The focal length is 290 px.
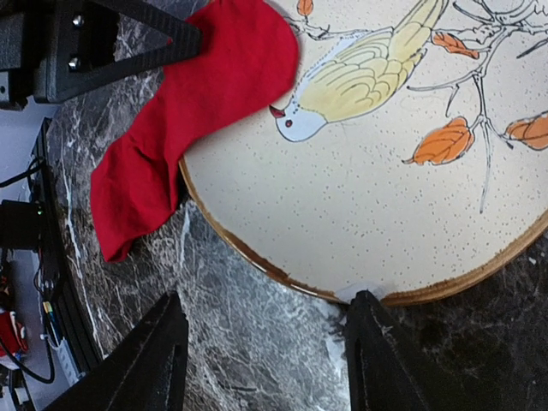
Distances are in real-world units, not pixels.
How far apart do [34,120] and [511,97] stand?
605 millimetres

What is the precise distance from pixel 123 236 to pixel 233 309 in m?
0.088

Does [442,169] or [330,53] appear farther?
[330,53]

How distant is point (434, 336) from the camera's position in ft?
0.309

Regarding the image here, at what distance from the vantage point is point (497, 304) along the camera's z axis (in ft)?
0.270

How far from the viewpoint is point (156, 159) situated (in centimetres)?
17.0

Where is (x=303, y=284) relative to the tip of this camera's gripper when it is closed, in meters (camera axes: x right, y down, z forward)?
(0.012, -0.002, 0.021)

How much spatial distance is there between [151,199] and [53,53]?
0.105m

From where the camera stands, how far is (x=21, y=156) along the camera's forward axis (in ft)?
1.401

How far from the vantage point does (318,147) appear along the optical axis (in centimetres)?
11.4

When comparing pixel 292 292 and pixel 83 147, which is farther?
pixel 83 147

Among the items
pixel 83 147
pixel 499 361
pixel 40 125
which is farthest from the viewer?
pixel 40 125

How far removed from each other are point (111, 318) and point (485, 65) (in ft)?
0.942

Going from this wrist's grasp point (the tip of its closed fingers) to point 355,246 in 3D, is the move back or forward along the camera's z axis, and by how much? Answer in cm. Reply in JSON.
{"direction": "forward", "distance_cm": 1.8}

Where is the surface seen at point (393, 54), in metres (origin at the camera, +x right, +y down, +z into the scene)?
(0.052, -0.062, 0.101)

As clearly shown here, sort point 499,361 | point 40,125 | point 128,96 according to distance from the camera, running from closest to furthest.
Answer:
point 499,361
point 128,96
point 40,125

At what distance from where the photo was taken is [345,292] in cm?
9.4

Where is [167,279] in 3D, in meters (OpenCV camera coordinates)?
(-0.062, 0.046, 0.174)

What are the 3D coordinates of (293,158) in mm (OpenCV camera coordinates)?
(11, -19, 118)

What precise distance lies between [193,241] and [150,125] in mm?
78

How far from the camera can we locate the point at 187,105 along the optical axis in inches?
5.32

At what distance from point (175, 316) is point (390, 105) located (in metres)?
0.103

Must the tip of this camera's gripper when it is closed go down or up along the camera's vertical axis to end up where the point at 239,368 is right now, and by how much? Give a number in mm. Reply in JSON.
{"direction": "down", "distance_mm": 56}

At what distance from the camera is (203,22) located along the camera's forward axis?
13.9cm

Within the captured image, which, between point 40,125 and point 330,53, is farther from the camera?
point 40,125

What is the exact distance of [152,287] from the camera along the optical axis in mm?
181

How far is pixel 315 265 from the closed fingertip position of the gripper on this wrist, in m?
0.029
